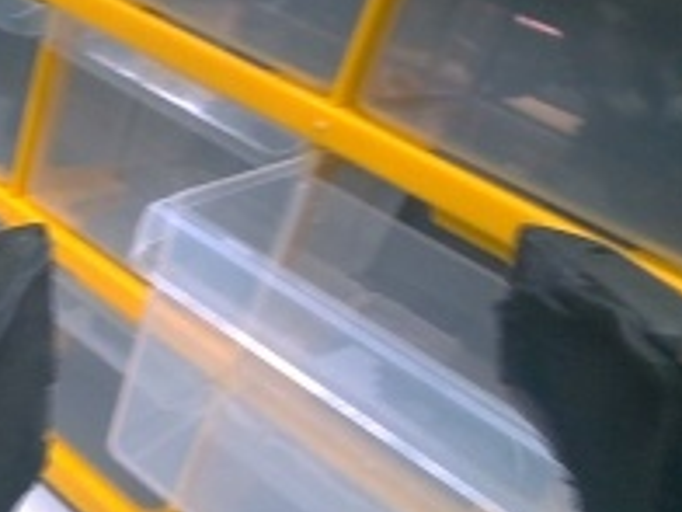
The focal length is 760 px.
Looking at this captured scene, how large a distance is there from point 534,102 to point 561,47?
0.01 meters

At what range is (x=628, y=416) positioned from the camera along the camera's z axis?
8.4cm

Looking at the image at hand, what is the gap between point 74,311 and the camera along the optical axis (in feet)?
0.94

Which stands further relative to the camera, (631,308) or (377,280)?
(377,280)

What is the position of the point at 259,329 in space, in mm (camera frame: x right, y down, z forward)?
(-17, 15, 156)

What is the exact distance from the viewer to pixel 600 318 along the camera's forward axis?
8.8 cm

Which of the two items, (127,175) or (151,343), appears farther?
(127,175)

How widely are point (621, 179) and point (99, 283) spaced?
18.5cm

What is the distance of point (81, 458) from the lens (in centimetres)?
31.9

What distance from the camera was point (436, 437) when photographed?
0.15 meters

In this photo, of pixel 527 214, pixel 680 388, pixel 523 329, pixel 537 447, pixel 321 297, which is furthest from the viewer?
pixel 527 214

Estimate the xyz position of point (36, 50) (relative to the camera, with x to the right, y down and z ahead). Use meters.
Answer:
(-0.119, -0.080, 0.278)

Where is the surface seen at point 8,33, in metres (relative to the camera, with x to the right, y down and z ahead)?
(-0.132, -0.089, 0.282)

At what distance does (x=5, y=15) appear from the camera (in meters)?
0.27

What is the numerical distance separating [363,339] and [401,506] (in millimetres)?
38

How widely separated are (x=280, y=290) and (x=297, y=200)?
0.08 meters

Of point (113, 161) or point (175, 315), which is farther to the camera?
point (113, 161)

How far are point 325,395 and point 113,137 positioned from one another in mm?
162

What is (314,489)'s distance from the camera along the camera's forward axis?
0.17 m

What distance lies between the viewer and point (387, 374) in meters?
0.15

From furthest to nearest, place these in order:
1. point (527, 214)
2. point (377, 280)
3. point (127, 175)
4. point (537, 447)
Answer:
point (127, 175) → point (377, 280) → point (527, 214) → point (537, 447)

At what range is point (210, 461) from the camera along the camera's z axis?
0.615 feet
